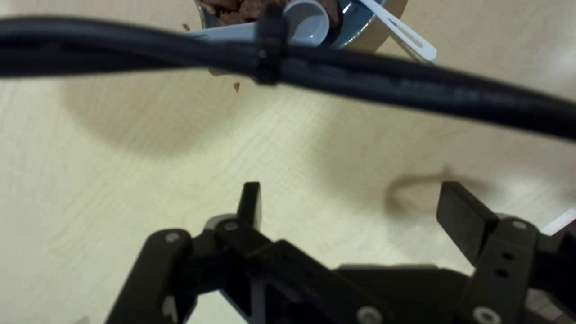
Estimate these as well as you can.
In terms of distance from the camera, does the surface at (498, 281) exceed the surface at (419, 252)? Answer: no
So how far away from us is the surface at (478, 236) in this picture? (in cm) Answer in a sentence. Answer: It's roughly 12.9 centimeters from the lens.
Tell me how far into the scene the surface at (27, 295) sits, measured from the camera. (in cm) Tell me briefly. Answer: 55.5 centimeters from the camera.
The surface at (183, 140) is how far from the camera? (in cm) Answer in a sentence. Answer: I'd estimate 39.6 centimeters.
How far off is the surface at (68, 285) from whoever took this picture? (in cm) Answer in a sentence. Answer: The depth is 53.1 centimeters.
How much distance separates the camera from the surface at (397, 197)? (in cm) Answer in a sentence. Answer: I'd estimate 39.3 centimeters.
